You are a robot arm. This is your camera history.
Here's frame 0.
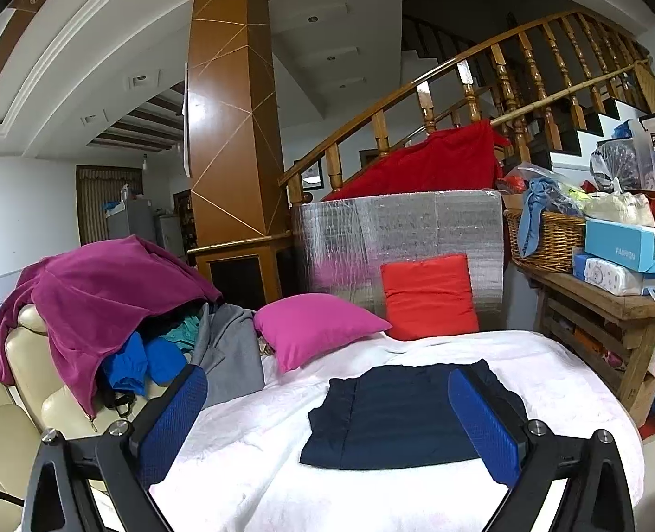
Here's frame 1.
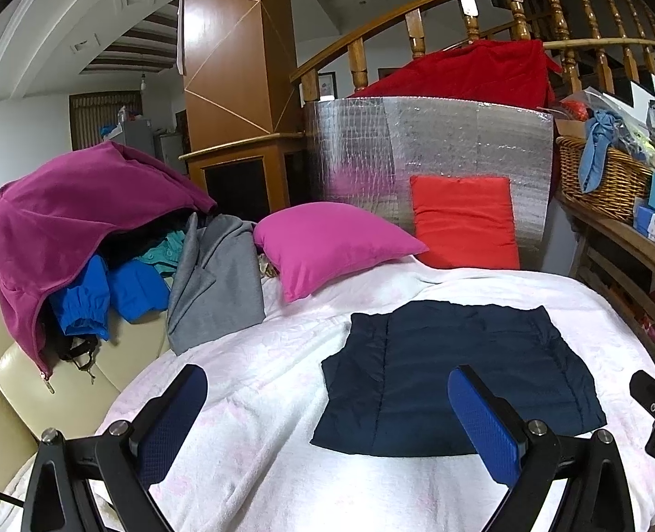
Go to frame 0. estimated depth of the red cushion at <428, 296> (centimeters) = 117.8
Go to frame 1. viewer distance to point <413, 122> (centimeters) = 96.5
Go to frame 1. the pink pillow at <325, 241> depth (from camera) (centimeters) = 67.4
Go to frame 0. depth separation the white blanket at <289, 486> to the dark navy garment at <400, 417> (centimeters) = 10.2
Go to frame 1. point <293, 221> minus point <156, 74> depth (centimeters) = -278.9
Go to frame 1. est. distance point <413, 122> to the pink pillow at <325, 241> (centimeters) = 66.5
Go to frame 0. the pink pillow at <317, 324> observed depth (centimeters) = 88.3
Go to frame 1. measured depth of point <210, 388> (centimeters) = 49.5
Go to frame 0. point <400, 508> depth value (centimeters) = 35.2
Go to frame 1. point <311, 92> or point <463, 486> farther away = point <311, 92>
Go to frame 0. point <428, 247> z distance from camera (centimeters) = 129.0
